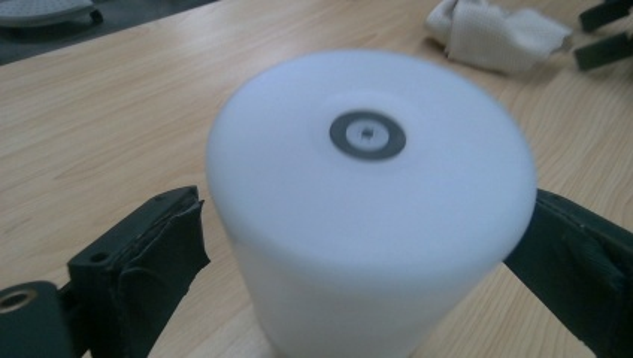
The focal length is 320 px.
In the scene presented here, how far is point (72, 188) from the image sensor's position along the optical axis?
0.21 meters

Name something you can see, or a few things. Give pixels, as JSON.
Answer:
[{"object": "cylinder", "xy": [373, 217]}]

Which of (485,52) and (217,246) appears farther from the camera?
(485,52)

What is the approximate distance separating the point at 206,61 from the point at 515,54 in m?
0.29

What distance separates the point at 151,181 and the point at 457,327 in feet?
0.68

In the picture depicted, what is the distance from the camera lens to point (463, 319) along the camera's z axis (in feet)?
0.54

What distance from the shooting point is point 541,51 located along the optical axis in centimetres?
28.7

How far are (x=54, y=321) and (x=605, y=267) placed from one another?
10.0 centimetres

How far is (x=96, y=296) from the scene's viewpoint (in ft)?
0.19

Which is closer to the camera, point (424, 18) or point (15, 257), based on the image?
point (15, 257)

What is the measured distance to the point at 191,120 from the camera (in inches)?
10.22

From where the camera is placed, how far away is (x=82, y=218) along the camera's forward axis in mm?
199

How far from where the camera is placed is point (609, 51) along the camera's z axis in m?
0.30

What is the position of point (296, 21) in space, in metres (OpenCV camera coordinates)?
(-0.022, -0.183, 0.374)

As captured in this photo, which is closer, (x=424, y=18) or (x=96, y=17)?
(x=424, y=18)

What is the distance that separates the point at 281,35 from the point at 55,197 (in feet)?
0.85

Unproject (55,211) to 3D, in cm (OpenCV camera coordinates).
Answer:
(-16.4, 2.1, 20.2)

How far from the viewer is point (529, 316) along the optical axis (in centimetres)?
16.8
